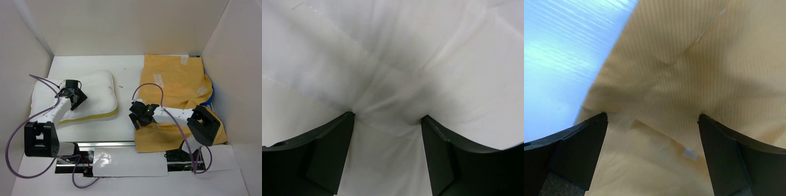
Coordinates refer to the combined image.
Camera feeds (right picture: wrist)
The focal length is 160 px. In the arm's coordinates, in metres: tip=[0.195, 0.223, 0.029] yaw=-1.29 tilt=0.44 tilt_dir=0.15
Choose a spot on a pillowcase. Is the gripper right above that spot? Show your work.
Pillowcase: at (695, 61)
Where the gripper would land: (651, 116)
Offset right in the image ≈ 0.036 m
Offset up in the image ≈ 0.051 m
Image right, in the arm's axes = (cos(yaw), sin(yaw)) = (cos(-1.29), sin(-1.29)) = (0.277, -0.961)
Image up, in the arm's axes = (-sin(yaw), cos(yaw)) = (0.961, 0.277)
Move = offset right × image right + offset up × image up = 0.036 × (0.277, -0.961) + 0.051 × (0.961, 0.277) = (0.059, -0.020) m
Goal = tip + move = (0.195, 0.223) + (0.059, -0.020) = (0.254, 0.203) m
Distance to move = √(0.059² + (-0.020)²) = 0.062 m
Lined up (within 0.02 m)? 0.062 ≥ 0.02, so no
